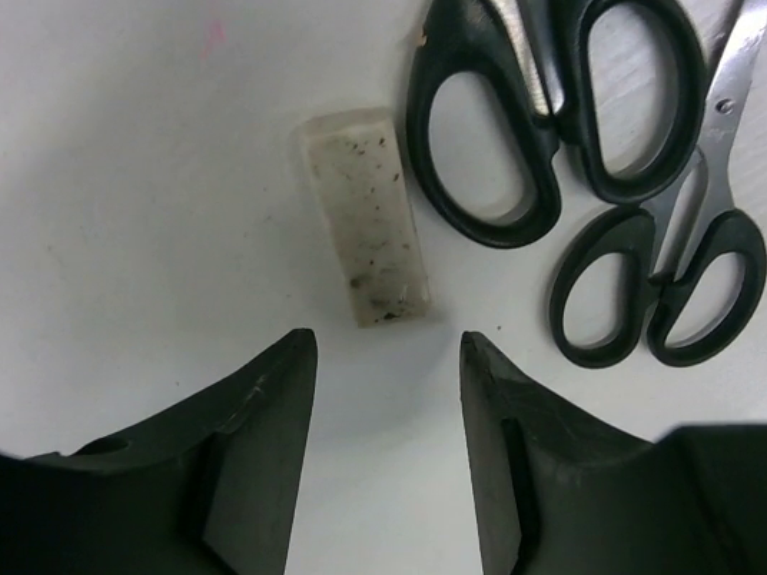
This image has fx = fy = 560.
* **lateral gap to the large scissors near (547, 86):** right: 4 cm
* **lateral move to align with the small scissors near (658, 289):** right: 8 cm
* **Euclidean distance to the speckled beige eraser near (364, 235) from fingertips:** 3 cm
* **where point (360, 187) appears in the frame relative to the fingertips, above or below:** above
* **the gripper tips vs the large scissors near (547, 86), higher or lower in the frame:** lower
